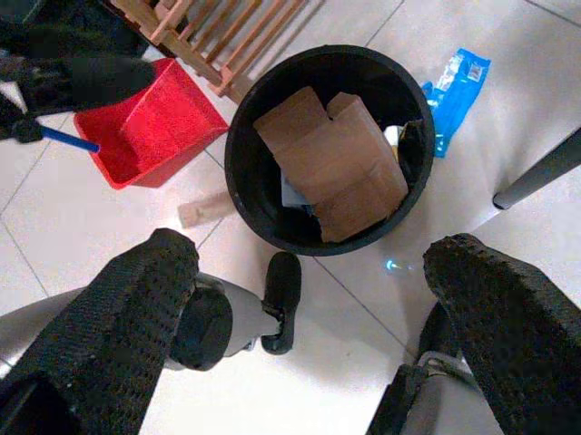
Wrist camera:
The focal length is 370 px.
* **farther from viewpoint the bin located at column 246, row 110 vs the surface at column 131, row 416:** bin located at column 246, row 110
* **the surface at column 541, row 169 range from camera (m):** 0.390
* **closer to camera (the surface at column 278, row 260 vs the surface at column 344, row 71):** surface at column 344, row 71
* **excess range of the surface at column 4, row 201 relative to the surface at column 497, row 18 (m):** 0.412
